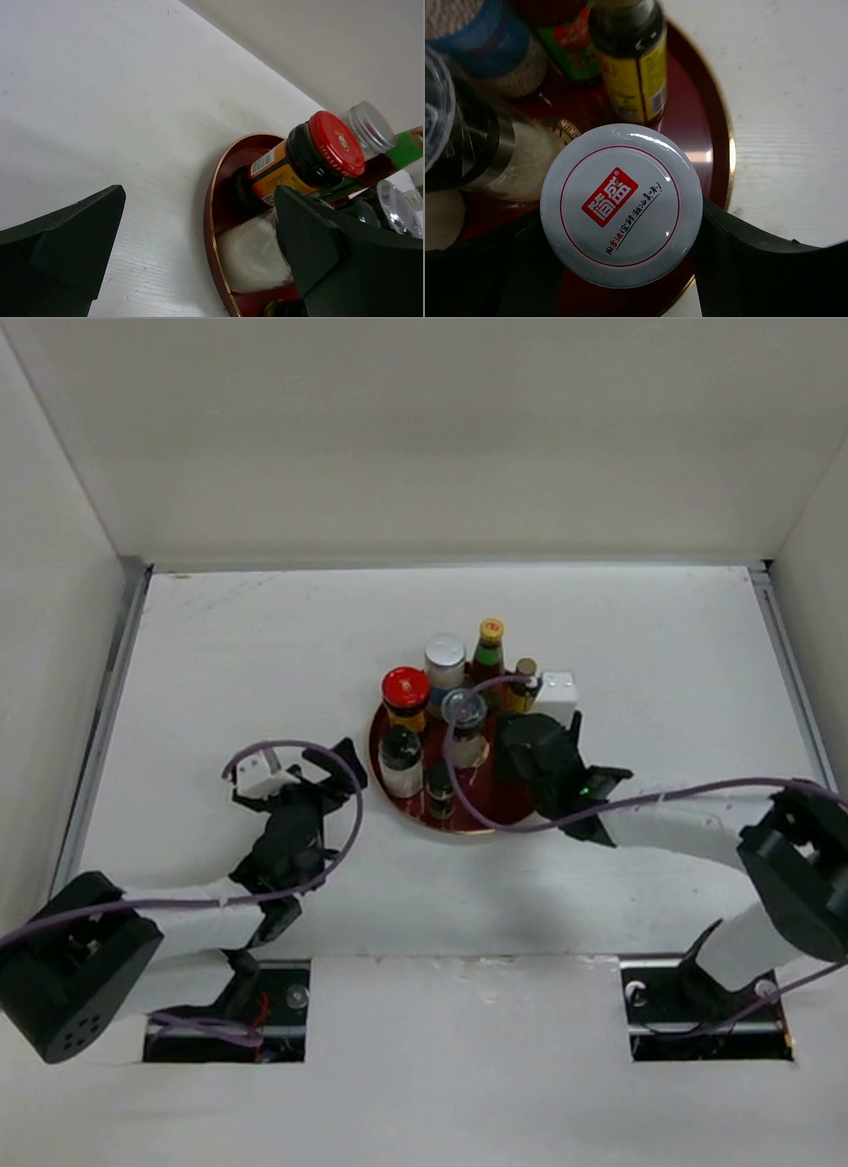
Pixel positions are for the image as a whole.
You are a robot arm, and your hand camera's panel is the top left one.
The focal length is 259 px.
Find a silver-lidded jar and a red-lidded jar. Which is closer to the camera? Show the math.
Silver-lidded jar: pixel (370, 125), depth ~ 25.2 cm
Red-lidded jar: pixel (334, 142), depth ~ 21.3 cm
Compare the depths: 21.3 < 25.2
Closer: red-lidded jar
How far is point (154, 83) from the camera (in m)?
0.331
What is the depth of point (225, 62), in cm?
46.0
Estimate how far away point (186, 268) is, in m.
0.238
